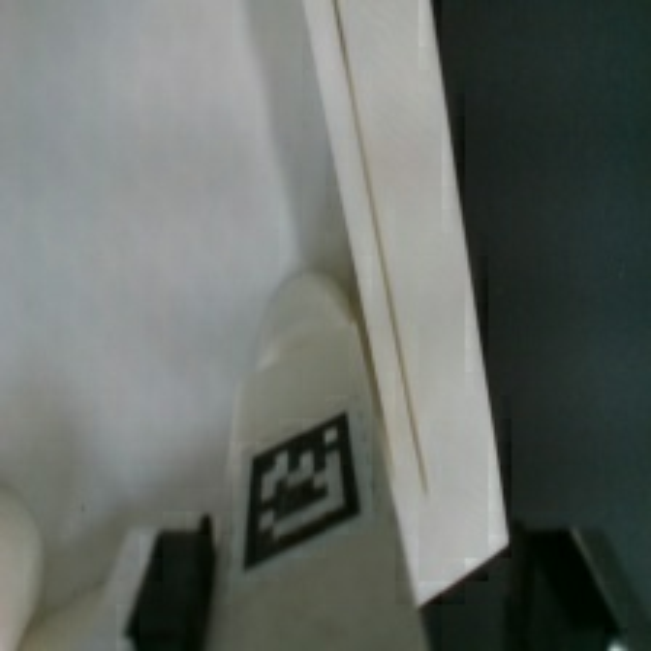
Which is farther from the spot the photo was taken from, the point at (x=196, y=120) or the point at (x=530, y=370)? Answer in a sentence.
Between the point at (x=530, y=370) and the point at (x=196, y=120), the one that lies farther from the camera is the point at (x=530, y=370).
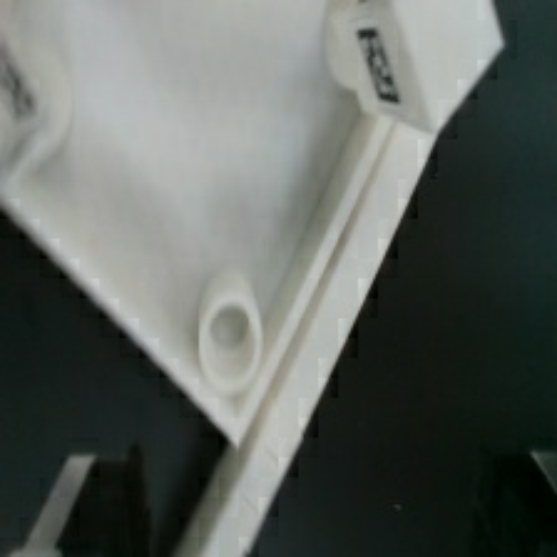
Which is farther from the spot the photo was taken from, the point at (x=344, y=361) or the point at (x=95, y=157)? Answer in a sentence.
Between the point at (x=95, y=157) and the point at (x=344, y=361), the one that lies farther from the camera is the point at (x=344, y=361).
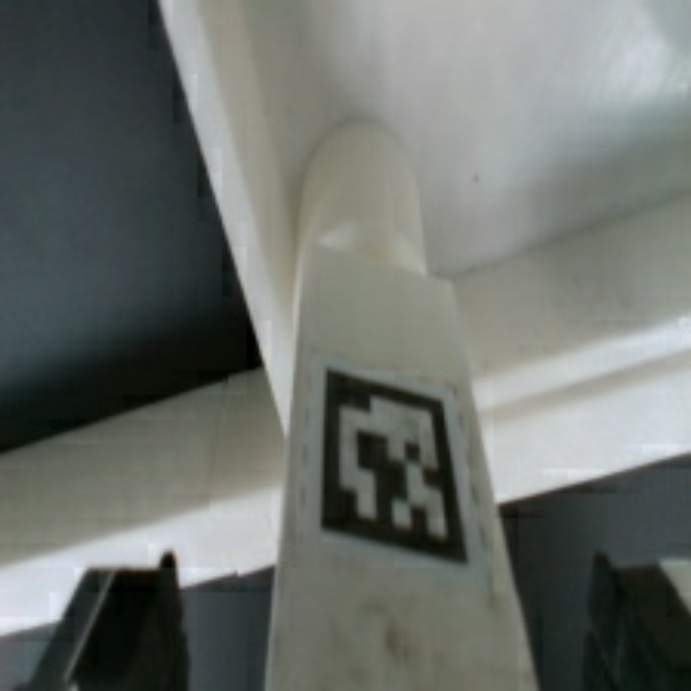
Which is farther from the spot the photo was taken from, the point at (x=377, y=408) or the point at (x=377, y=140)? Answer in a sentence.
Between the point at (x=377, y=140) and the point at (x=377, y=408), the one that lies farther from the camera is the point at (x=377, y=140).
